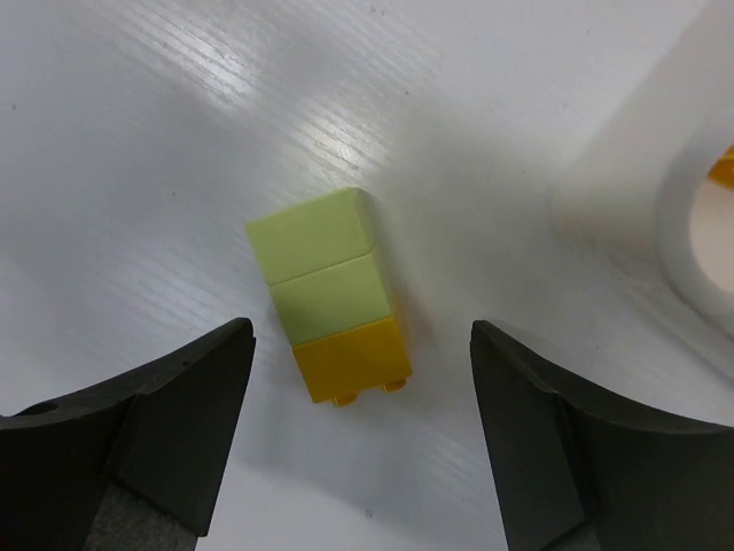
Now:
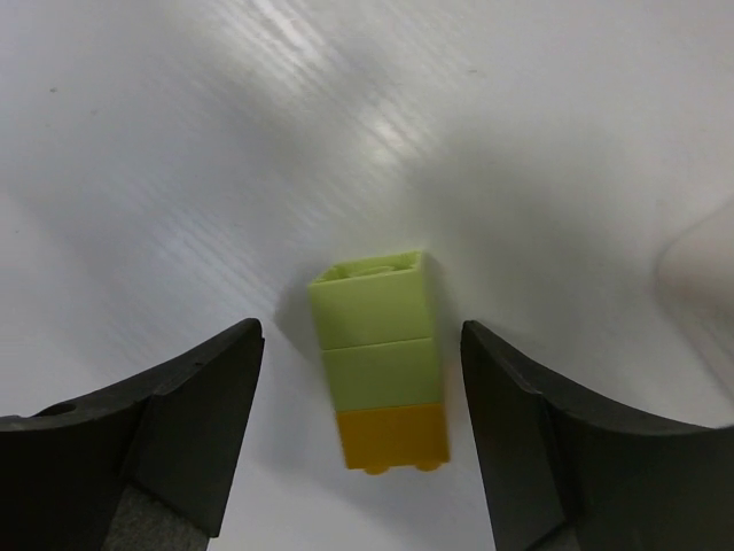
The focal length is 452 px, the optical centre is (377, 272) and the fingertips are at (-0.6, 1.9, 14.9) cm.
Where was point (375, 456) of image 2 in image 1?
[340, 386]
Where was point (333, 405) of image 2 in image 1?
[290, 342]
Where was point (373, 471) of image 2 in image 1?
[341, 400]
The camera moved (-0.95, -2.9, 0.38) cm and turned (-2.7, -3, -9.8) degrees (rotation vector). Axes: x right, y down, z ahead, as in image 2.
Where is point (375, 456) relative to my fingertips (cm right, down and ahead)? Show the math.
Match in image 1: (340, 386)
Lens distortion: small
Corrected for the turn = (340, 386) rotated by (2.7, 3, 9.8) degrees = (347, 357)
Parallax in y = 357 - 456 = -99 px
Pixels from centre = 357 - 272 = 85 px
Depth = (focal length × move down - pixels from centre × move ahead) / parallax = (452 × (-2.9) - 85 × 0.38) / (-99) = (-1310.8 - 32.3) / (-99) = -1343.1 / (-99) = 13.6 cm
Right of the camera = (x - centre x) × depth / focal length = (375 - 377) × 13.6 / 452 = -0.1 cm
Down from the camera = (y - centre y) × depth / focal length = (456 - 272) × 13.6 / 452 = 5.5 cm
Offset = (right, down, depth) - fingertips = (-0.1, 5.5, 13.6) - (-0.6, 1.9, 14.9) = (0.5, 3.6, -1.3) cm
Between the fingers? maybe
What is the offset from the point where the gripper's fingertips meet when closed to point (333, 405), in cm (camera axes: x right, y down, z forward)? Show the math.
Match in image 1: (290, 342)
Lens distortion: small
Corrected for the turn = (290, 342) rotated by (2.7, 3, 9.8) degrees = (306, 306)
Parallax in y = 306 - 405 = -99 px
Pixels from centre = 306 - 272 = 34 px
Depth = (focal length × move down - pixels from centre × move ahead) / parallax = (452 × (-2.9) - 34 × 0.38) / (-99) = (-1310.8 - 12.92) / (-99) = -1323.72 / (-99) = 13.4 cm
Right of the camera = (x - centre x) × depth / focal length = (333 - 377) × 13.4 / 452 = -1.3 cm
Down from the camera = (y - centre y) × depth / focal length = (405 - 272) × 13.4 / 452 = 3.9 cm
Offset = (right, down, depth) - fingertips = (-1.3, 3.9, 13.4) - (-0.6, 1.9, 14.9) = (-0.7, 2.0, -1.5) cm
Between the fingers? maybe
